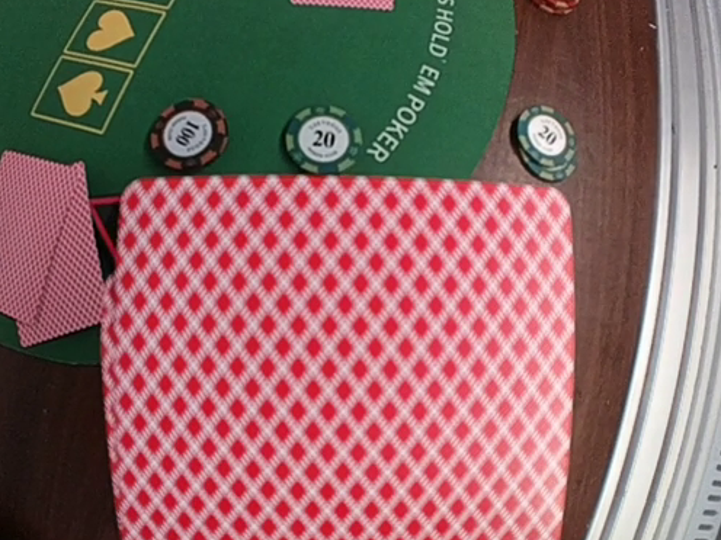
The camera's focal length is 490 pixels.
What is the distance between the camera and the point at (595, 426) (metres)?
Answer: About 0.259 metres.
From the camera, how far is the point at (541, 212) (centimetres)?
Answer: About 6.7 centimetres.
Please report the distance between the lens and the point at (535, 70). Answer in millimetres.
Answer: About 286 millimetres.
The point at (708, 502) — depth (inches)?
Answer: About 10.2 inches.
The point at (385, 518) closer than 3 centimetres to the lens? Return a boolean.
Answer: False
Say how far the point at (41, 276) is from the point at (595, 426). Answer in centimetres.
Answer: About 32.4 centimetres.
